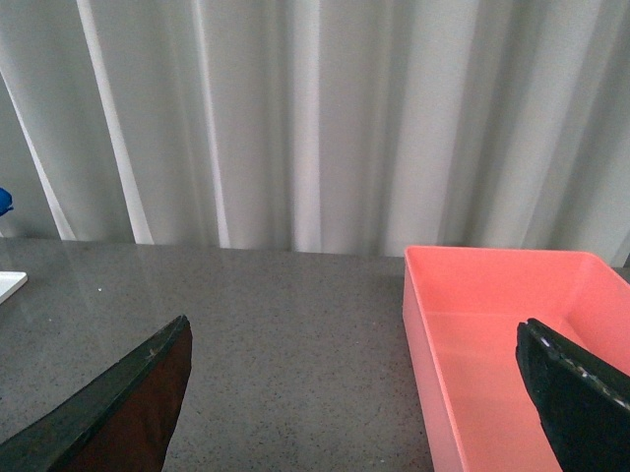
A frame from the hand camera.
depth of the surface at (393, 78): 0.560 m
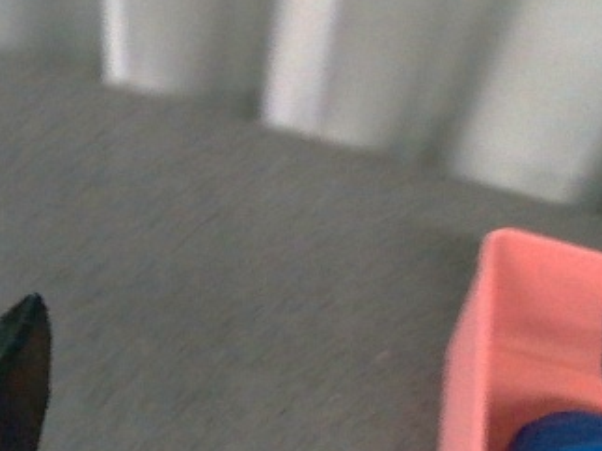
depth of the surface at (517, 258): 0.438 m
